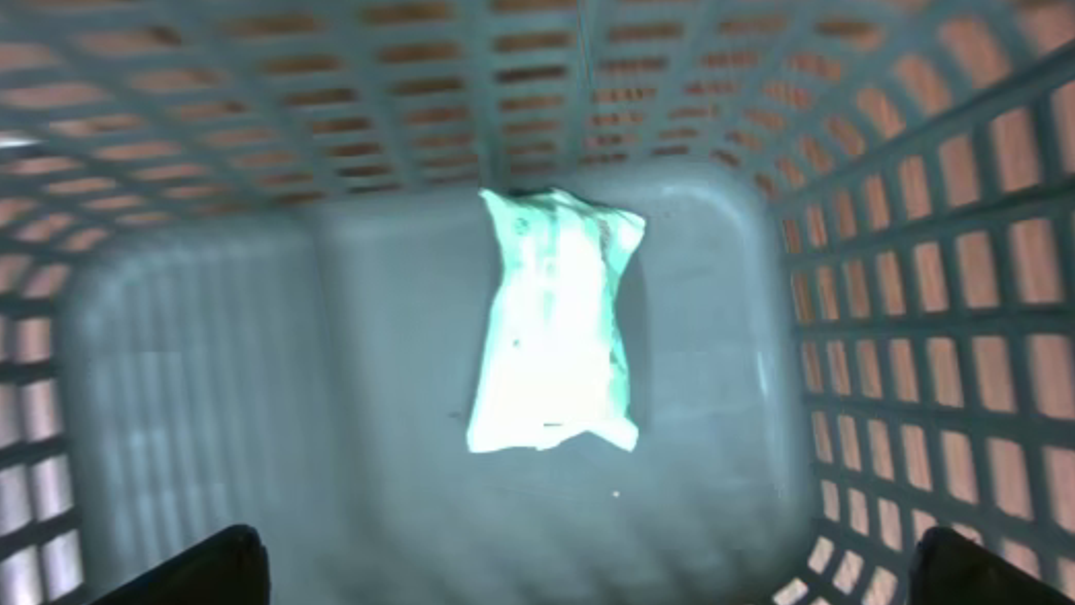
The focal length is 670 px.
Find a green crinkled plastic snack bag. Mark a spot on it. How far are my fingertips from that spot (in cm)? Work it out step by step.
Where the fingertips would meet: pixel (572, 566), depth ≈ 9.5 cm
Green crinkled plastic snack bag: pixel (557, 381), depth ≈ 31.4 cm
Ahead = object depth − fingertip depth = 31.4 − 9.5 = 21.9 cm
Right of the fingertips ≈ -0.9 cm
Down from the fingertips ≈ -1.0 cm
Straight-line distance = √(ahead² + right² + down²) = √(21.9² + (-0.9)² + (-1.0)²) = 21.9 cm
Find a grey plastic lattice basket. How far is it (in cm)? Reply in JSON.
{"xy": [909, 138], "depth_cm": 24.3}
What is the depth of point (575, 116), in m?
0.27
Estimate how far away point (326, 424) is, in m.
0.34
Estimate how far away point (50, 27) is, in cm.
16.5
